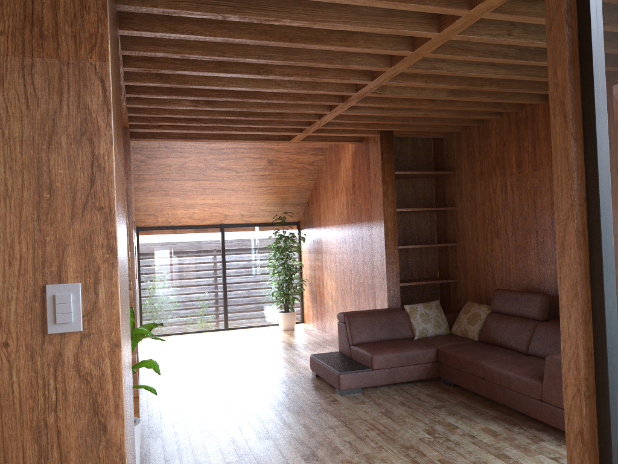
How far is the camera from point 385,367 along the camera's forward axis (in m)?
4.41

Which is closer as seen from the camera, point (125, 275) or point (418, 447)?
point (125, 275)

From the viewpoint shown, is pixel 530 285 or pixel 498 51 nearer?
pixel 498 51

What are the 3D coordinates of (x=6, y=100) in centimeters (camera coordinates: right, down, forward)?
(-79, -34, 136)

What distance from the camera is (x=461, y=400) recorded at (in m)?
4.04

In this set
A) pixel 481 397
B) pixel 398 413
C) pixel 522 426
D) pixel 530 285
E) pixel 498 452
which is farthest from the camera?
pixel 530 285

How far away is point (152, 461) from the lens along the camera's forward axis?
124 inches

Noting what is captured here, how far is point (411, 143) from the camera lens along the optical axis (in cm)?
596

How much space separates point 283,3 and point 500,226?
127 inches

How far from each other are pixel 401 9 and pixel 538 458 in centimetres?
251

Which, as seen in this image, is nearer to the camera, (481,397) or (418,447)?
(418,447)

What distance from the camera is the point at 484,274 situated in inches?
205

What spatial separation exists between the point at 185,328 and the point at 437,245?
157 inches

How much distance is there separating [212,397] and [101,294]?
323 centimetres

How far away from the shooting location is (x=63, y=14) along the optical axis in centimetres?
140

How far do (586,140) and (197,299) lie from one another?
6.52 m

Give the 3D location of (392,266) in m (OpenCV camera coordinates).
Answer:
(0.75, 0.31, 5.39)

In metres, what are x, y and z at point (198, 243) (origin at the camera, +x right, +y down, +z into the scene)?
(-1.72, 0.12, 7.76)

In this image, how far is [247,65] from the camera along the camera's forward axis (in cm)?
330

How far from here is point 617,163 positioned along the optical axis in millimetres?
1867

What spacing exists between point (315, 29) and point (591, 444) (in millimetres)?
2294

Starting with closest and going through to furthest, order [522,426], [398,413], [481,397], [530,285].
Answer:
1. [522,426]
2. [398,413]
3. [481,397]
4. [530,285]

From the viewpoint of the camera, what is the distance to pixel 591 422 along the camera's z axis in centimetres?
195
